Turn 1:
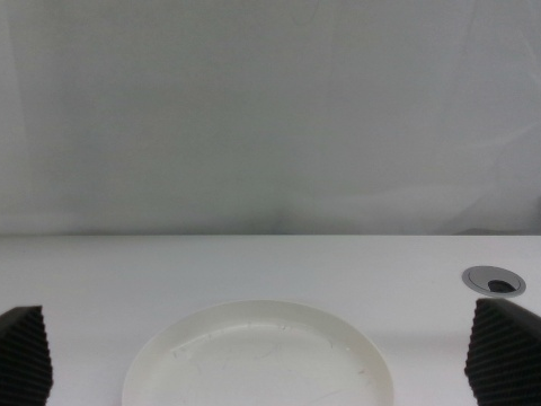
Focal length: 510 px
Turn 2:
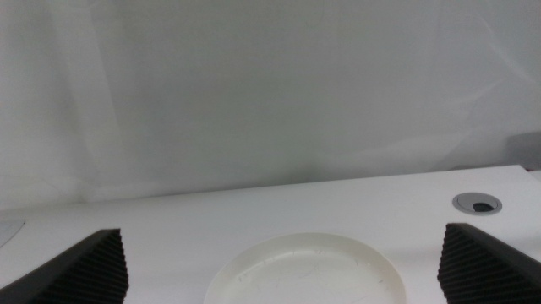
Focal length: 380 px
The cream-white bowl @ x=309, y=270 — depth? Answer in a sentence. It's about 400 millimeters away.
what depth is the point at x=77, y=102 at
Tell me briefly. About 577 millimeters.
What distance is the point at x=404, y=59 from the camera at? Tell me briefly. 561 millimeters.
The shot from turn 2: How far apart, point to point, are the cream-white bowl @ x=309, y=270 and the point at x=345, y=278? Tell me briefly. Around 39 millimeters.
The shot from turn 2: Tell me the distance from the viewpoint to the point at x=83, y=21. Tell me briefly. 529 millimeters.
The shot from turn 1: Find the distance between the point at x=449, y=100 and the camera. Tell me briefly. Around 590 millimeters.
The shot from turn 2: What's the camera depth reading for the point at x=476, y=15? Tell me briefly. About 542 millimeters from the camera.
